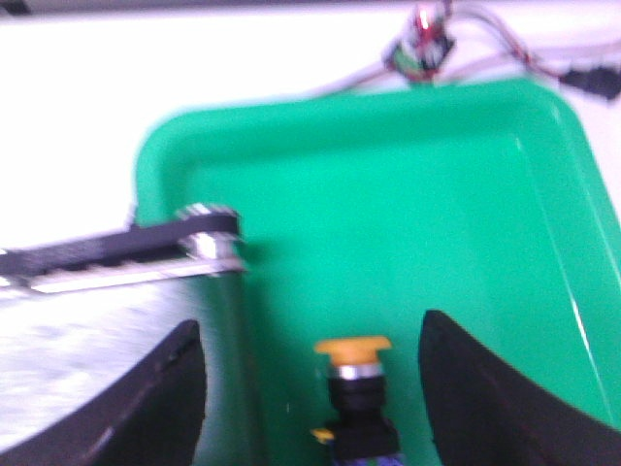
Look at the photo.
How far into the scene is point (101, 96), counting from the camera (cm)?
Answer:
28.7 cm.
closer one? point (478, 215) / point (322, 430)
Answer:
Point (322, 430).
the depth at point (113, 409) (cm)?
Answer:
7.6 cm.
